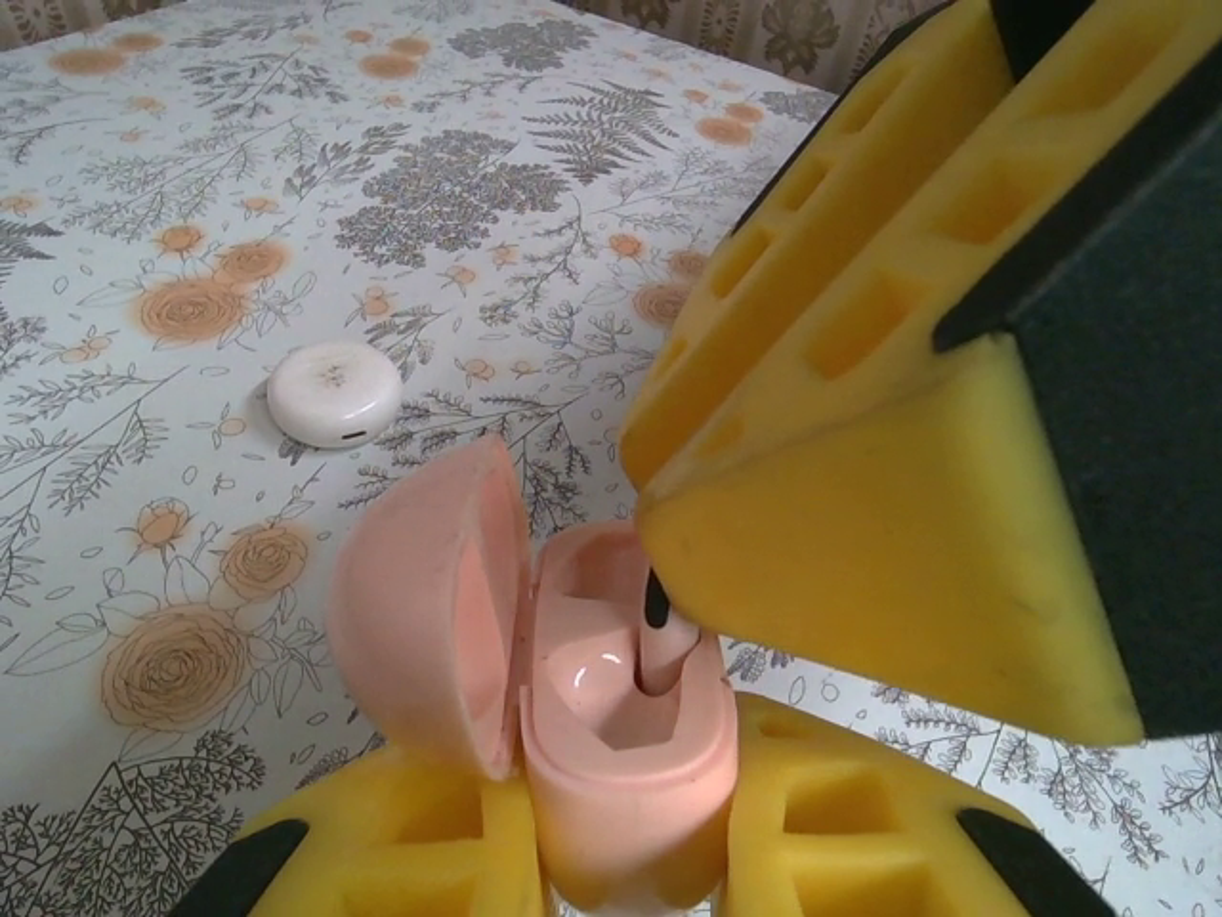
The width of the small round pale disc is 2 in.
Of the flowered tablecloth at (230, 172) and the pink charging case, the camera is farther from the flowered tablecloth.
The camera's distance to the small round pale disc comes out to 11 in.
The estimated distance from the small round pale disc at (337, 396) to the flowered tablecloth is 8 in.
